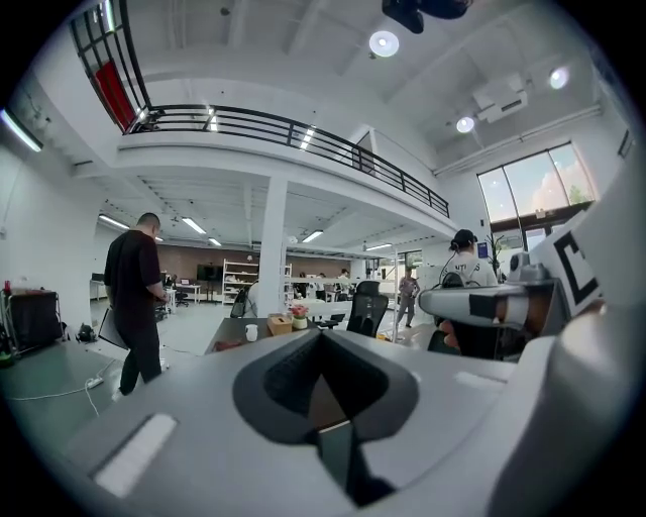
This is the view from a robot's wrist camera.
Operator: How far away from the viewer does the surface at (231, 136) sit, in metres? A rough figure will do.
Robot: 1.34 metres
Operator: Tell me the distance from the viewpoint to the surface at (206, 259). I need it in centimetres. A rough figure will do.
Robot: 502 centimetres
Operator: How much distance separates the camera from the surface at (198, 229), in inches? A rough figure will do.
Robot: 117 inches
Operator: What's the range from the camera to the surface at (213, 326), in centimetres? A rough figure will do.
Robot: 307 centimetres
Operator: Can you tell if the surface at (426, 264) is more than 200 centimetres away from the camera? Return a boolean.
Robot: True
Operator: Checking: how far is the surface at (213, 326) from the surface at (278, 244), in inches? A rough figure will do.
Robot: 126 inches
